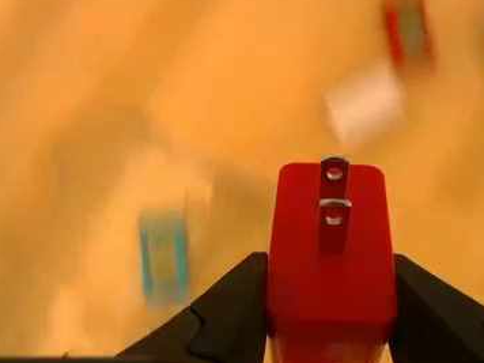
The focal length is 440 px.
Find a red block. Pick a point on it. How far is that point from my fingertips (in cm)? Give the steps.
Where the fingertips would meet: at (322, 273), depth ≈ 11.0 cm
Red block: at (331, 280), depth ≈ 9.2 cm
Forward = object depth − fingertip depth = 9.2 − 11.0 = -1.8 cm
Right of the fingertips ≈ 0.0 cm
Down from the fingertips ≈ -0.2 cm
Total distance = √(forward² + right² + down²) = √((-1.8)² + 0.0² + (-0.2)²) = 1.8 cm
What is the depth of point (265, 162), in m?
0.373
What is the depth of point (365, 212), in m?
0.103
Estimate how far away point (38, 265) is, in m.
0.356
